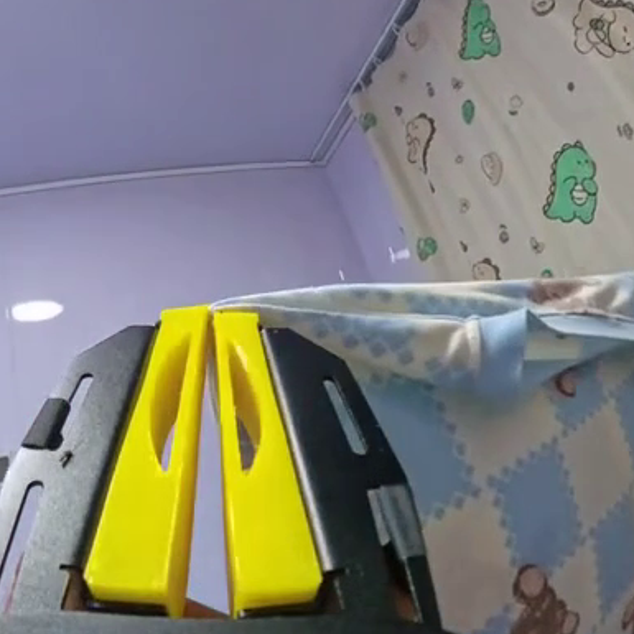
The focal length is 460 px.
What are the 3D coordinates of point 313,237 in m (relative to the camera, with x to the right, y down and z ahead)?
(-0.013, -0.511, 2.997)

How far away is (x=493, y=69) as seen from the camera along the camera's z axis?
5.996 feet

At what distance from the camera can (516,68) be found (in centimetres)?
172.9

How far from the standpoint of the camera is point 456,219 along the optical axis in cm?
220.2

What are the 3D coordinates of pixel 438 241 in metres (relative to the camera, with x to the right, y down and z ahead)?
(0.627, -0.377, 2.335)

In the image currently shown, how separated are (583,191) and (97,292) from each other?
2309 mm

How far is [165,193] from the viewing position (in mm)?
2626

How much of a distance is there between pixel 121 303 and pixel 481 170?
6.277ft

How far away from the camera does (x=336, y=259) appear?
302.2 cm

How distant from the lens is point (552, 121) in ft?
5.446

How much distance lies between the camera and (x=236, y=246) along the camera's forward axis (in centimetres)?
272.6

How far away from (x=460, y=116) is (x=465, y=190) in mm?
346

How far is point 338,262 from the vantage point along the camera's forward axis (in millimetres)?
3018

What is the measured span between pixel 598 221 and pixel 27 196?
280.5 centimetres

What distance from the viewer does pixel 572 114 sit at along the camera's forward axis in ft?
5.185

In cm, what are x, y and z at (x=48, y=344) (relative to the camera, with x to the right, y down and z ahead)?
(-134.7, 14.9, 207.5)

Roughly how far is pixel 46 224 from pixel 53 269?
28.2 centimetres

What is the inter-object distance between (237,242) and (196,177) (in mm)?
511
